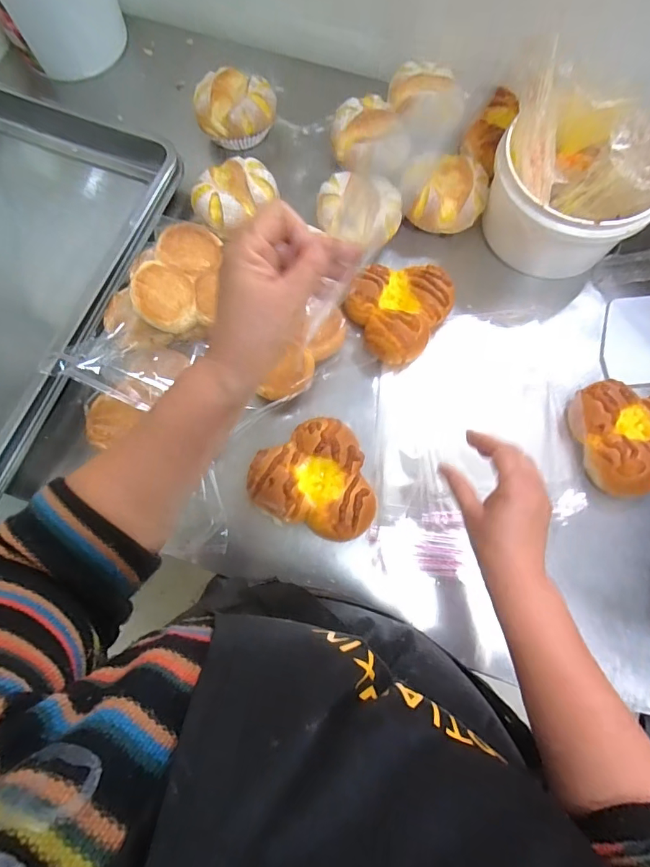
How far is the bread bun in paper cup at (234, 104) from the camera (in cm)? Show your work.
Edge pixels: (233, 67), (233, 151)
Physical size: about 12.6 cm
Apparent size = 151 - 67 = 84 px
Focal length: about 450 px
Depth = focal length * physical size / apparent size = 450 * 12.6 / 84 = 67.5 cm
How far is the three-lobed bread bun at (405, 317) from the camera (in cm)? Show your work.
Edge pixels: (342, 306), (453, 306)
Physical size: about 14.6 cm
Apparent size = 453 - 342 = 111 px
Depth = focal length * physical size / apparent size = 450 * 14.6 / 111 = 59.2 cm
